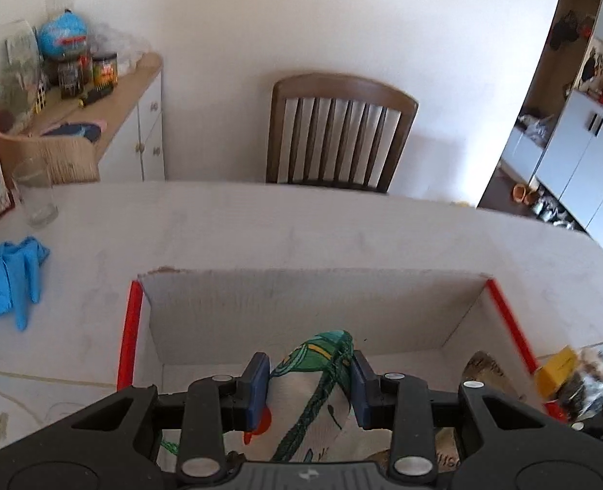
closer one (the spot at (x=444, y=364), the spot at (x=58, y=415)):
the spot at (x=58, y=415)
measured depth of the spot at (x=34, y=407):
22.9 centimetres
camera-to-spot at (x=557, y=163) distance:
217.6 centimetres
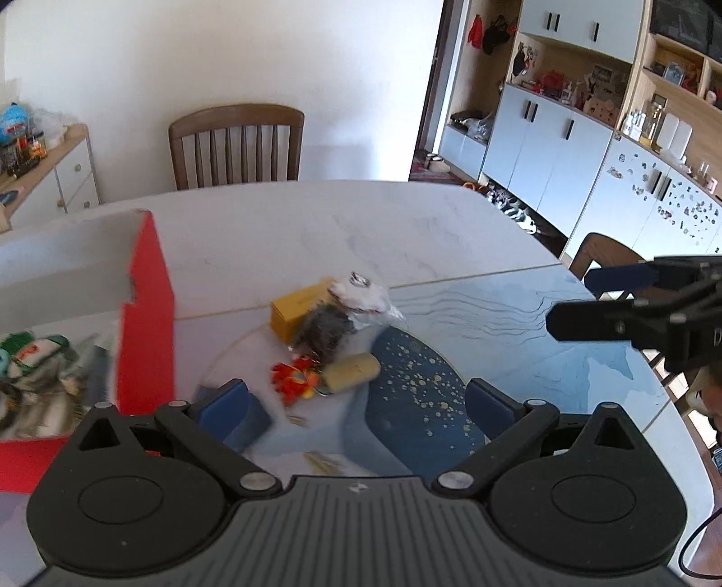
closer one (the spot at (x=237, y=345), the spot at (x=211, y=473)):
the spot at (x=211, y=473)
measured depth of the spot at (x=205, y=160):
101.2 centimetres
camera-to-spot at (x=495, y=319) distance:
37.6 centimetres
